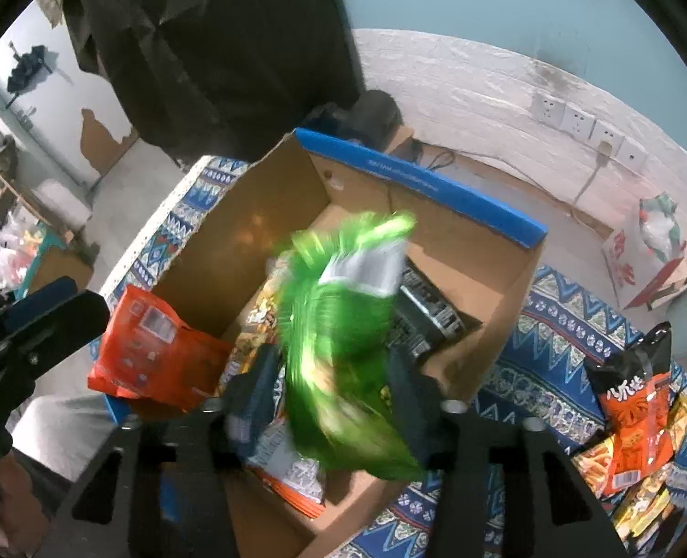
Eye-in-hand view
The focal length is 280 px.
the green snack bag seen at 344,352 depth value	11.1 cm
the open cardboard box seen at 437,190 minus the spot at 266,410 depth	9.7 cm
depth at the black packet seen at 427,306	21.1 cm
